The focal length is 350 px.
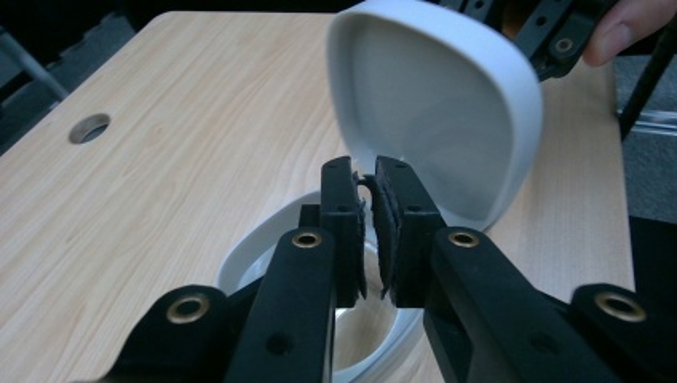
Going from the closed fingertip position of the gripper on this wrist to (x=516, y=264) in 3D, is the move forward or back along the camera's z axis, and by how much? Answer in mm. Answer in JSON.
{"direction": "forward", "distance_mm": 117}

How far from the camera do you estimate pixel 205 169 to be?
0.33 metres

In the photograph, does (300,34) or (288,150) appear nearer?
(288,150)

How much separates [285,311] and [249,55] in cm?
43.4

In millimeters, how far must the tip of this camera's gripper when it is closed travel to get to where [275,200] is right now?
194

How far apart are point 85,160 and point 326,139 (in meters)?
0.26

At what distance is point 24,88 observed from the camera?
1.38 meters

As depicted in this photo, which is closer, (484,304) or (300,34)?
(484,304)

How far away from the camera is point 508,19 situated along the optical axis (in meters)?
0.17

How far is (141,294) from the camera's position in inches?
10.37

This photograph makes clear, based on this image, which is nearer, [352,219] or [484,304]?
[484,304]

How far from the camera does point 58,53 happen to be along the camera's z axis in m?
1.53

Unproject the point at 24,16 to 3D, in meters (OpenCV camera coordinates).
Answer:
(-1.245, -0.695, 1.370)

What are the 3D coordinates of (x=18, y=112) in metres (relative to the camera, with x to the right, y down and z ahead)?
(-1.307, -0.324, 1.404)

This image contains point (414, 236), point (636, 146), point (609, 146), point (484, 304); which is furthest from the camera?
point (636, 146)

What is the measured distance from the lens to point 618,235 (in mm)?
228

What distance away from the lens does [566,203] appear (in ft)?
0.81

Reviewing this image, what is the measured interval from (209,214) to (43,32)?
1.73m

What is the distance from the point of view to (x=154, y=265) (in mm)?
276

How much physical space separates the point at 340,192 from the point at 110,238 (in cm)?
29.0

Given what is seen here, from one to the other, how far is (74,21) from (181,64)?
4.986 ft

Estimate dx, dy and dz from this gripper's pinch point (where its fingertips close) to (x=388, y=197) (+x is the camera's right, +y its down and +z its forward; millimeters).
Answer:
(4, -1, -17)

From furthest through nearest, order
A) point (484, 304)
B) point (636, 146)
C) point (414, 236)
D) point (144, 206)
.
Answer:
1. point (636, 146)
2. point (144, 206)
3. point (414, 236)
4. point (484, 304)

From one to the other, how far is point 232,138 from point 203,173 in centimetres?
4.7

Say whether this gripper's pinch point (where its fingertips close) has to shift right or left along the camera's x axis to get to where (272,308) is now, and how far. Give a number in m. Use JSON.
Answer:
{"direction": "left", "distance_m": 0.021}

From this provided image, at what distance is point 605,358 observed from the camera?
5.4 centimetres

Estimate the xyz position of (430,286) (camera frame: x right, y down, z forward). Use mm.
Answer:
(22, 23, 83)
